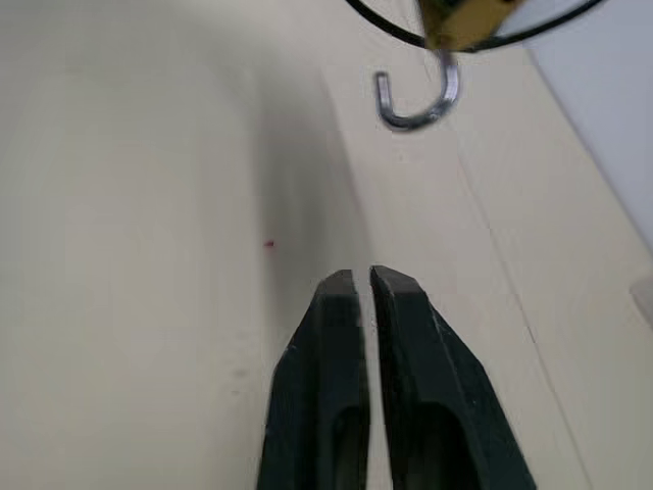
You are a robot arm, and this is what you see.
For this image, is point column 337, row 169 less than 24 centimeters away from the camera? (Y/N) N.
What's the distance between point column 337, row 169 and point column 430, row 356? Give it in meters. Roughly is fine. Approximately 0.28 meters.
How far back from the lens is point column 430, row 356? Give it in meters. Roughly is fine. Depth: 0.07 meters.
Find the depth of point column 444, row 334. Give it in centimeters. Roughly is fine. Around 7 centimeters.
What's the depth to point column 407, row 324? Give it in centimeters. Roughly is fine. Roughly 7 centimeters.
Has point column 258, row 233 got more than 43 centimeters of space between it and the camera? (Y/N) N.
